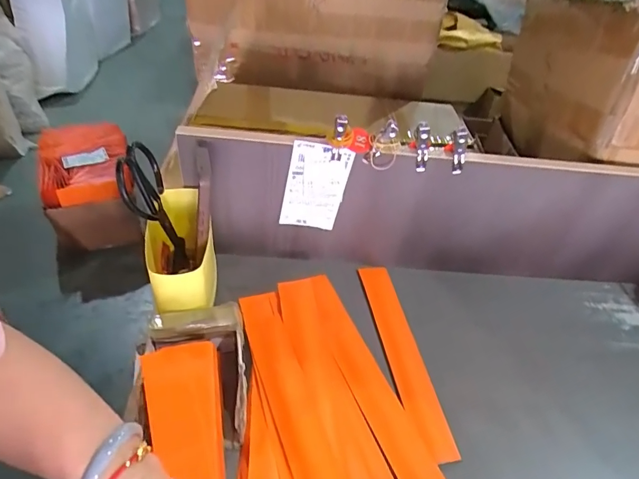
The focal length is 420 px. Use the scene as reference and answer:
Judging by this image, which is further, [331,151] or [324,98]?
[324,98]

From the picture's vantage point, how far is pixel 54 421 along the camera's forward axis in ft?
1.012

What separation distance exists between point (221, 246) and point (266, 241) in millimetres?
75

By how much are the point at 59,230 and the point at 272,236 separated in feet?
3.625

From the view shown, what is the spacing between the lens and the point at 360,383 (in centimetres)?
47.8

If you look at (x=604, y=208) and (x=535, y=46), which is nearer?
(x=604, y=208)

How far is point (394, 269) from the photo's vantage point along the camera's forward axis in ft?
2.066

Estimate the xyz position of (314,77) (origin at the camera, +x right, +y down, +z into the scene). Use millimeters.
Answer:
(-10, -352, 908)

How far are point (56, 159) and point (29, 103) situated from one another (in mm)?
952

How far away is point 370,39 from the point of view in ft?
2.496

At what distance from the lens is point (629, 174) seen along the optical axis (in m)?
0.518

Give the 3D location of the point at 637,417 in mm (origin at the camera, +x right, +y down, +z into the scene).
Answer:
(383, 214, 501)

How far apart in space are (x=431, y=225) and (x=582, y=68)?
28.2 centimetres

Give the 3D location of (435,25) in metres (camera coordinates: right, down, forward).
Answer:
(0.218, -0.405, 0.786)

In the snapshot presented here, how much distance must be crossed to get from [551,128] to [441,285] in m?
0.300

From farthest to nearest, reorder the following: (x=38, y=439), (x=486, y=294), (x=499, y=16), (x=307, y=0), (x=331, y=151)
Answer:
(x=499, y=16)
(x=307, y=0)
(x=486, y=294)
(x=331, y=151)
(x=38, y=439)

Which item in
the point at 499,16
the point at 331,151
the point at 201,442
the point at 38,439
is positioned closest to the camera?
the point at 38,439

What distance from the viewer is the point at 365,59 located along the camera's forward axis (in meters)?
0.830

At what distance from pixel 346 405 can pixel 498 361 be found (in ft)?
0.719

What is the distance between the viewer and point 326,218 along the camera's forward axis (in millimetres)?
581

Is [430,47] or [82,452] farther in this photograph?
[430,47]

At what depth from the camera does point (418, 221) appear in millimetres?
574

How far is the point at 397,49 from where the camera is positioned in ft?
2.619
